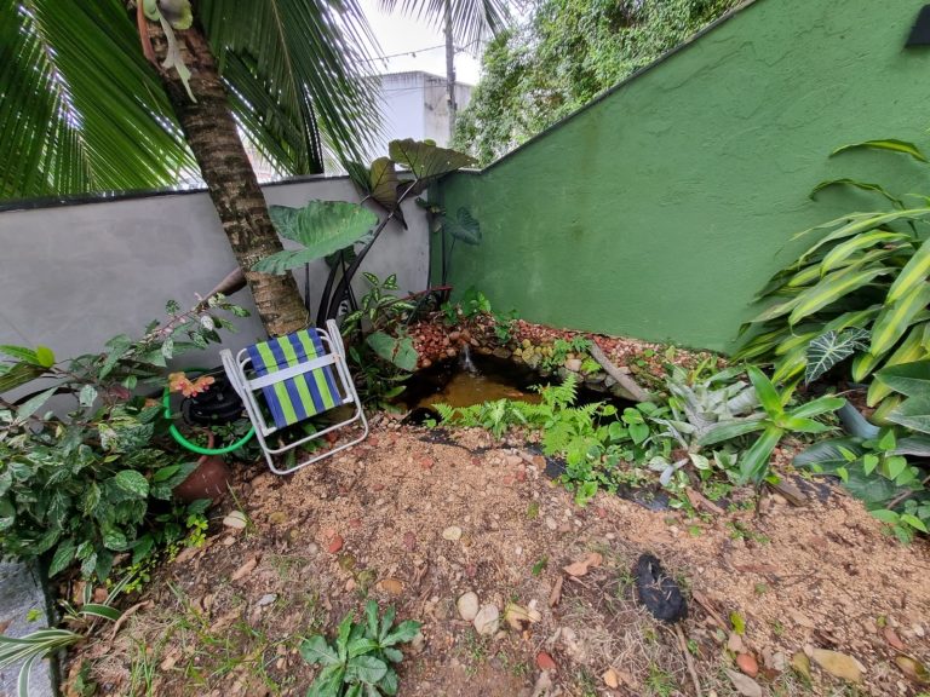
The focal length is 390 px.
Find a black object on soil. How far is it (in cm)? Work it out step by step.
Pixel: (659, 591)
Opposite edges: (638, 559), (677, 621)
Apparent size = √((677 − 638)² + (621 − 559)²) = 73 px
Real size ≈ 18.5 cm
Depth = focal length × real size / apparent size = 390 × 18.5 / 73 = 98.8 cm
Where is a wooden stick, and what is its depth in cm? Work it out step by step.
Pixel: (619, 375)
Opposite edges: (591, 347), (648, 401)
Apparent size = √((648 − 591)² + (401 − 347)²) = 79 px
Real size ≈ 36.1 cm
Depth = focal length × real size / apparent size = 390 × 36.1 / 79 = 178.2 cm
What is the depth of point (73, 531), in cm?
103.2
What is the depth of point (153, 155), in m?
1.441
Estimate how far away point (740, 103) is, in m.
1.425
